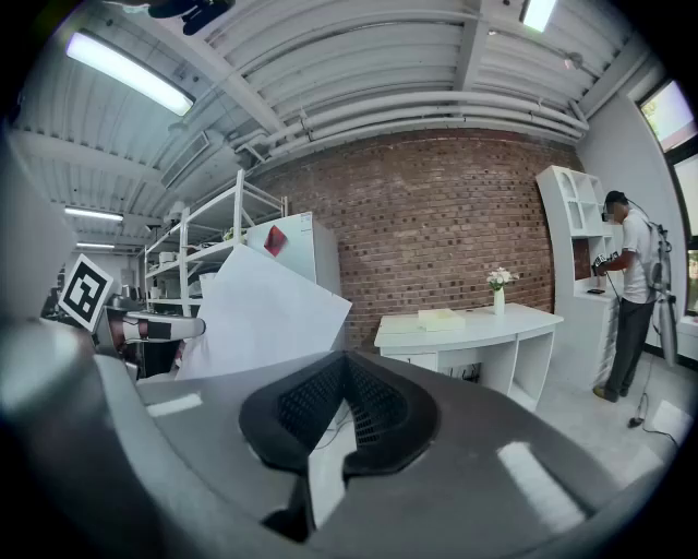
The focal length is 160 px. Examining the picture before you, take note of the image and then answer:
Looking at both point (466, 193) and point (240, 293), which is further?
point (466, 193)

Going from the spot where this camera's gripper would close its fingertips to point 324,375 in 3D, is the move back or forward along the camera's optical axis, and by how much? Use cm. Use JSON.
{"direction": "back", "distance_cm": 2.6}

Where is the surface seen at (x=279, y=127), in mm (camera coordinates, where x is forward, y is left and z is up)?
(1230, 677, 1465)

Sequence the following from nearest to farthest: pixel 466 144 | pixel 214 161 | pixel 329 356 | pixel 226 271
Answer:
pixel 329 356 < pixel 226 271 < pixel 466 144 < pixel 214 161

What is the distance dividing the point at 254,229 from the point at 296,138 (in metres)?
1.141

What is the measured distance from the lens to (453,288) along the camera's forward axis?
1.265 meters

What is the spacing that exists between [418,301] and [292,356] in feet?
4.288

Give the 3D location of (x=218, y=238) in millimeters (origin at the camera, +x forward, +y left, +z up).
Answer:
(1896, 1779, 510)

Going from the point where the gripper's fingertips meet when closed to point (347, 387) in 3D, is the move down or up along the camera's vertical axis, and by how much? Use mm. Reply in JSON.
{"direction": "down", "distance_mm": 21}

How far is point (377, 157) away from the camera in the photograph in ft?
4.609

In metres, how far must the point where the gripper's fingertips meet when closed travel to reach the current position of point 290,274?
0.182

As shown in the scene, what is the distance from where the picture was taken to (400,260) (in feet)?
4.516

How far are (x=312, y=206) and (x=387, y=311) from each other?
1.250m

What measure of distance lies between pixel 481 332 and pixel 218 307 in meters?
1.133

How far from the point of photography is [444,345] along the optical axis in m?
0.752

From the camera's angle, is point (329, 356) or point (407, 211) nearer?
point (329, 356)

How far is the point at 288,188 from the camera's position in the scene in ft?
5.444

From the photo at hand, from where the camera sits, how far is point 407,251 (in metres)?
1.361

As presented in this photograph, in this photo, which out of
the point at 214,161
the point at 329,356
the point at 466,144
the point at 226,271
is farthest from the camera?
the point at 214,161

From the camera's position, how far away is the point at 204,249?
1.129 metres

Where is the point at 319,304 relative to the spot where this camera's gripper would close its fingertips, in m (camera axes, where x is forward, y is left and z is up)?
(0.163, 0.042, 0.006)

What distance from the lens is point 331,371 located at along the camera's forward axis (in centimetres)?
8.7

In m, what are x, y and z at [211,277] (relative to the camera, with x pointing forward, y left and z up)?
(1.168, 1.169, -0.018)

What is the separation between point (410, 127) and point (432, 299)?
171.6 cm

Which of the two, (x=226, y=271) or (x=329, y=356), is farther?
(x=226, y=271)

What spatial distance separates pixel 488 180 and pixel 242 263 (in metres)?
1.935

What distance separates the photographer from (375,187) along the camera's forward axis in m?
1.418
